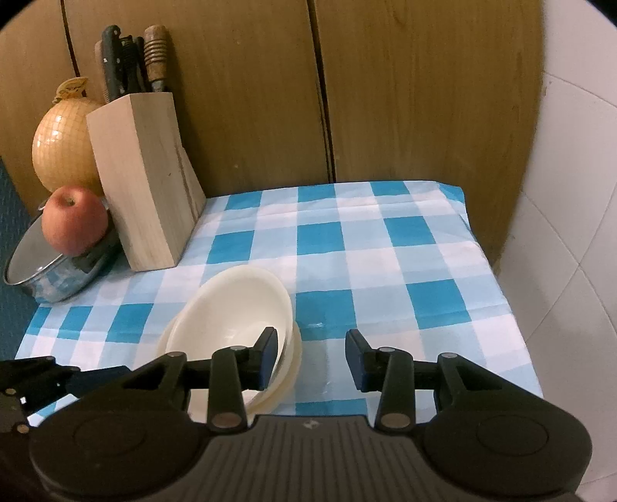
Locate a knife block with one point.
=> (142, 181)
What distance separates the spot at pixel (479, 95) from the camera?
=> 32.4 cm
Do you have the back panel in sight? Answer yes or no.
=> yes
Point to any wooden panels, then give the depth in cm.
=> (320, 89), 34.5 cm
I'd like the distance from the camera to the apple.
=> 22.5 cm
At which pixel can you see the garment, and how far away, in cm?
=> can't see any garment
